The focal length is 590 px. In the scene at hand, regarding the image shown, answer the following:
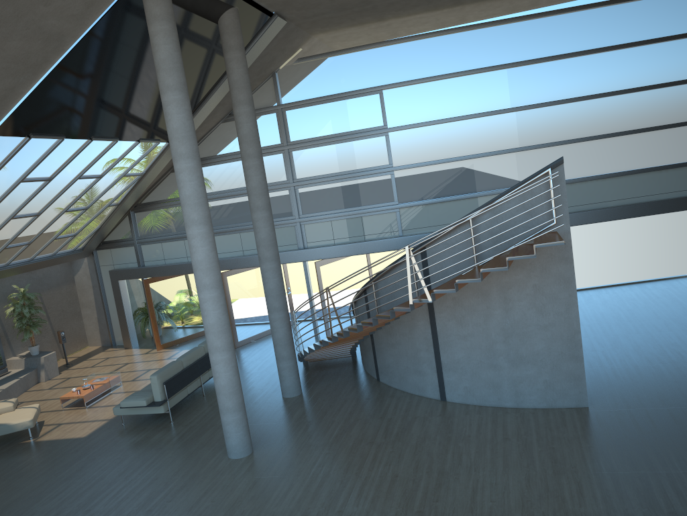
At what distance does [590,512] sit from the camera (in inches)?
244

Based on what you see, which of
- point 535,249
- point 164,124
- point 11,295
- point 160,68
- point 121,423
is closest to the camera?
point 535,249

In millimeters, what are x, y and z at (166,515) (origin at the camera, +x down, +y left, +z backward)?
(3222, 2214, -7451)

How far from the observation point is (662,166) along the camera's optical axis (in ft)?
43.5

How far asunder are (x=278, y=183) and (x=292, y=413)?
6303 mm

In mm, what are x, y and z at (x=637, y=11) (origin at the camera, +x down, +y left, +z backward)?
(-5359, -6380, -12931)

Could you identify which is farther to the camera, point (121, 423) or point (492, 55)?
point (492, 55)

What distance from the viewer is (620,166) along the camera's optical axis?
1343 cm

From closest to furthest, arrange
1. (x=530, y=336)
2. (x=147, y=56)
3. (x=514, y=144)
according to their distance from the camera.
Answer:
(x=530, y=336) → (x=147, y=56) → (x=514, y=144)

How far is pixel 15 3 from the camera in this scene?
22.8 feet

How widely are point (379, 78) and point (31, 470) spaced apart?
1037cm

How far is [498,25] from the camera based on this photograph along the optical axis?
43.4 feet

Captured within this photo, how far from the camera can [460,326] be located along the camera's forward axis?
9233 mm

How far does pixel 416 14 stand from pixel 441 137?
108 inches

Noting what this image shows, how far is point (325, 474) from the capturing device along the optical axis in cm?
787

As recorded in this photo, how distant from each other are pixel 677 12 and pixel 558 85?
2.87 m

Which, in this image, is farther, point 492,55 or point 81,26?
point 492,55

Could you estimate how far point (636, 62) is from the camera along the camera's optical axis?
1308cm

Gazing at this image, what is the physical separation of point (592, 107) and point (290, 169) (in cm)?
703

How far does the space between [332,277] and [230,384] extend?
6293 mm

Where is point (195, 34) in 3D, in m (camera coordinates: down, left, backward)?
(-3.79, 2.51, -10.11)

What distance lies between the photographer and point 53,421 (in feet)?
38.3

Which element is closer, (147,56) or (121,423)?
(147,56)
